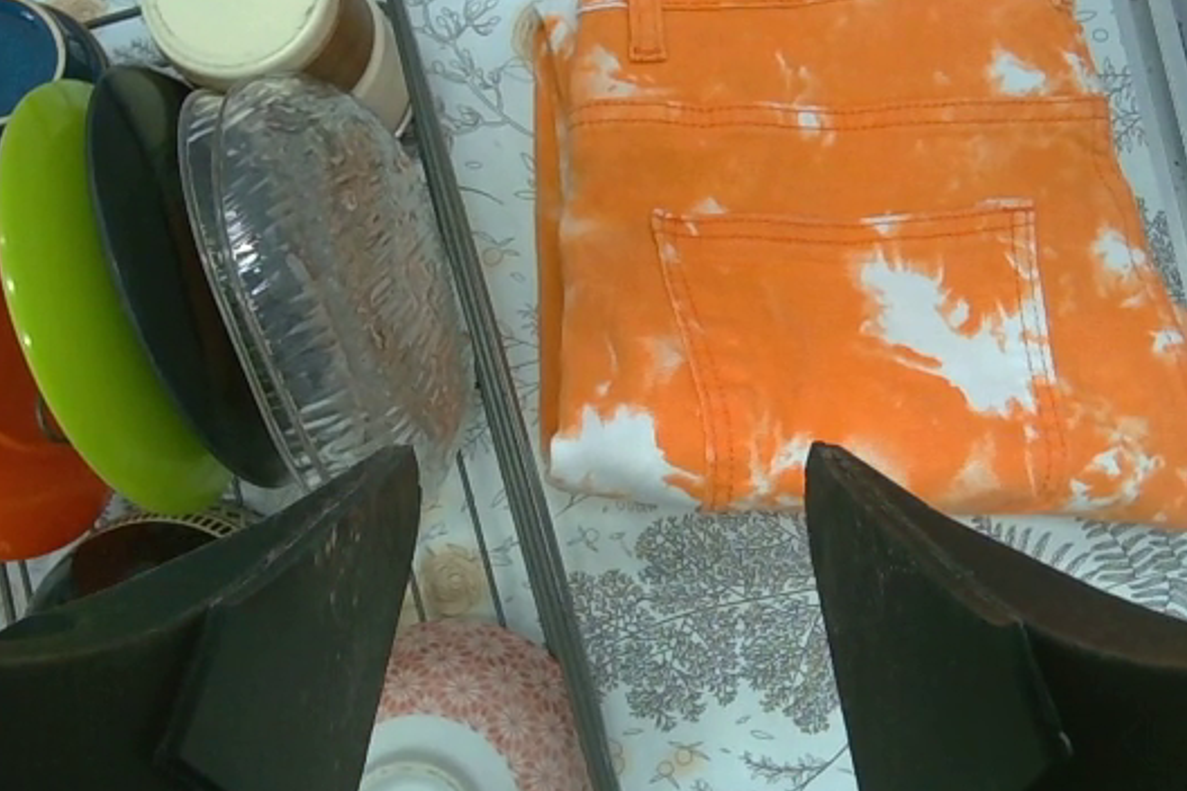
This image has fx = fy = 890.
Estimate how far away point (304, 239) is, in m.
0.229
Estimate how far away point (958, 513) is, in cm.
30.7
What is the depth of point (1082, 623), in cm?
7.6
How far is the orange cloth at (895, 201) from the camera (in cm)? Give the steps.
Real size ≈ 23.6 cm
Opposite edges: (537, 209), (1131, 196)
Apparent size = √((1131 − 537)² + (209 − 196)²) = 594 px
Depth = focal length × real size / apparent size = 890 × 23.6 / 594 = 35.4 cm
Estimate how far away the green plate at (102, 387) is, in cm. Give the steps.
Real size ≈ 12.8 cm
Opposite edges: (17, 109), (161, 512)
Apparent size = √((161 − 17)² + (512 − 109)²) = 428 px
Depth = focal length × real size / apparent size = 890 × 12.8 / 428 = 26.6 cm
